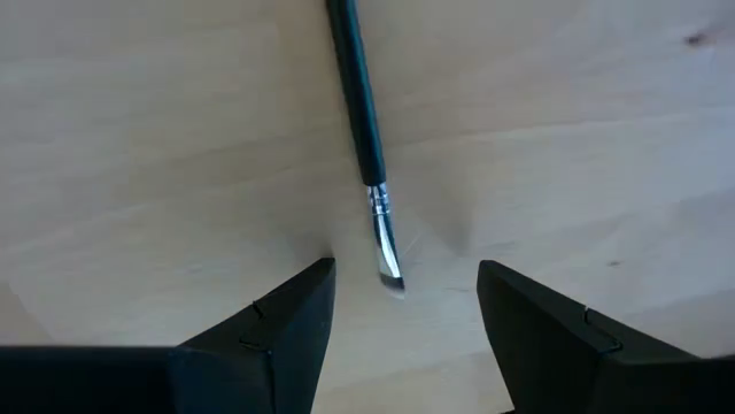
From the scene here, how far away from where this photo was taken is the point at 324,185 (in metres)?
0.097

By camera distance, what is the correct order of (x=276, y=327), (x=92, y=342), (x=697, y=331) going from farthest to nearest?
(x=697, y=331), (x=92, y=342), (x=276, y=327)

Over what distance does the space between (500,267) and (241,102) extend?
0.077 metres

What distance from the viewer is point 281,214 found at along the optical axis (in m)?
0.099

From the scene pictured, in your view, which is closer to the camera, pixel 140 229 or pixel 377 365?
pixel 140 229

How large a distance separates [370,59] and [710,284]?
0.155 metres

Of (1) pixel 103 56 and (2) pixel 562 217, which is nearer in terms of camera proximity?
(1) pixel 103 56

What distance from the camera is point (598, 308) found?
13.8 cm

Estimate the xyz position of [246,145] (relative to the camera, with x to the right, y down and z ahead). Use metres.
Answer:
(-0.030, -0.016, 0.089)

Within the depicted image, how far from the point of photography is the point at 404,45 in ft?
0.276

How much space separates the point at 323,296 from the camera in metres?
0.089

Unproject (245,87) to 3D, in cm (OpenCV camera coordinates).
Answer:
(-2.8, -2.8, 8.3)

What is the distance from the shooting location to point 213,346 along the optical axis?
5.8cm

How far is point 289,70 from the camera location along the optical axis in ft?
0.272

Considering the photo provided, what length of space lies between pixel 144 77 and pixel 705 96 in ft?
0.470

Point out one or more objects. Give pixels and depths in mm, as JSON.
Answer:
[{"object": "paintbrush", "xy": [366, 127], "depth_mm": 89}]

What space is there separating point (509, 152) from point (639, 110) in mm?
38

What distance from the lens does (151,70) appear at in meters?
0.079
